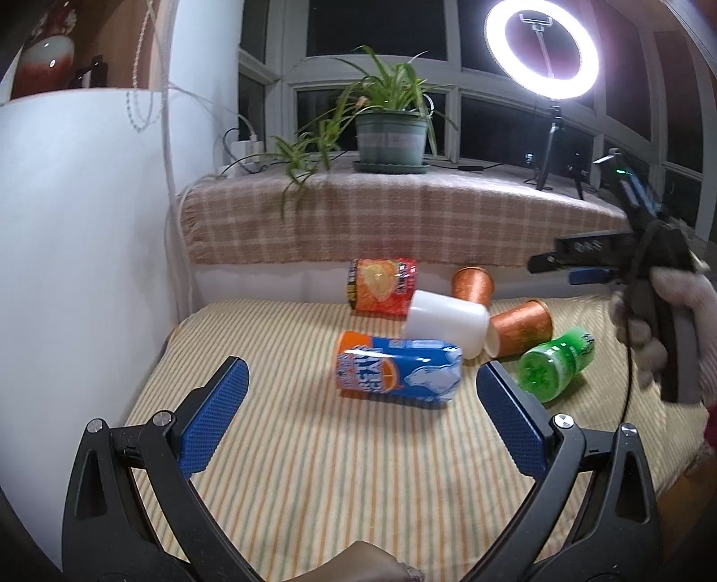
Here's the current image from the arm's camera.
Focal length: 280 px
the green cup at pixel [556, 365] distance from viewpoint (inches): 8.8
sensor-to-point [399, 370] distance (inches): 9.9
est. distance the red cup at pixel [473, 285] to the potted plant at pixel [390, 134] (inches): 11.4
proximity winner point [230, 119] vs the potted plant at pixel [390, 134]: potted plant at pixel [390, 134]
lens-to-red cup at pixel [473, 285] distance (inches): 15.0
